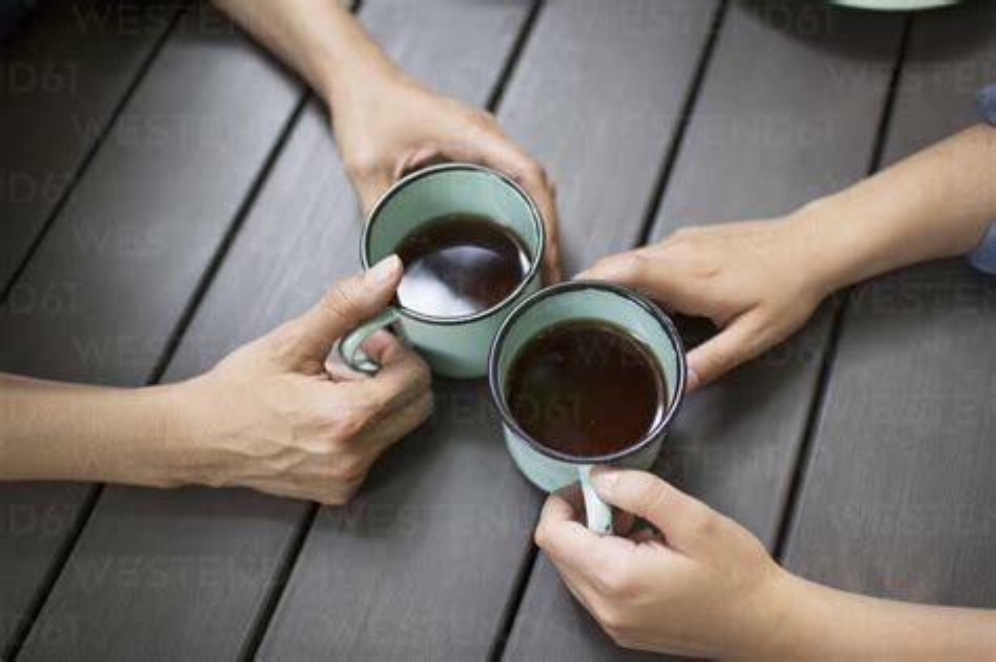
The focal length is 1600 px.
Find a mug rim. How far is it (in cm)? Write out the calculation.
Position in the image: (623, 295)
Edge pixels: (488, 362), (686, 379)
Apparent size = √((686 − 488)² + (379 − 362)²) = 199 px
Actual size ≈ 8.4 cm
Depth = focal length × actual size / apparent size = 1600 × 8.4 / 199 = 67.5 cm
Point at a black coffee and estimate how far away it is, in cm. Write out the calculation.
Position in the image: (587, 389)
Edge pixels: (507, 381), (667, 396)
Apparent size = √((667 − 507)² + (396 − 381)²) = 161 px
Actual size ≈ 7.3 cm
Depth = focal length × actual size / apparent size = 1600 × 7.3 / 161 = 72.5 cm
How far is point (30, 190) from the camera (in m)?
0.872
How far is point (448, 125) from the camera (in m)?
0.811
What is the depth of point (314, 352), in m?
0.761
